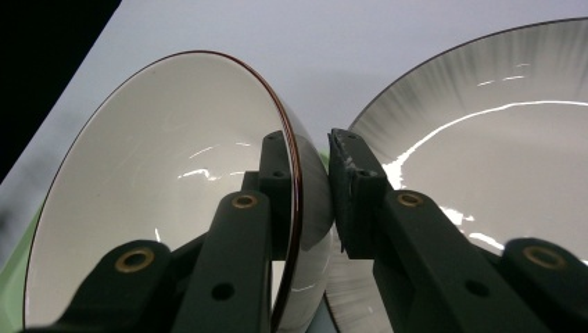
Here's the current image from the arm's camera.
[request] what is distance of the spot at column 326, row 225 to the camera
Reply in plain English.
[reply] 9.6 centimeters, roughly.
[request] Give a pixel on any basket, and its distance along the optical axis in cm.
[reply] No basket in view, so I can't say.
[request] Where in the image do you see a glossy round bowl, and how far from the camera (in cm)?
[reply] column 158, row 188, 19.1 centimeters
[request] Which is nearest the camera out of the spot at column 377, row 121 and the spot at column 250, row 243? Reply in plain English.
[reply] The spot at column 250, row 243 is the nearer one.
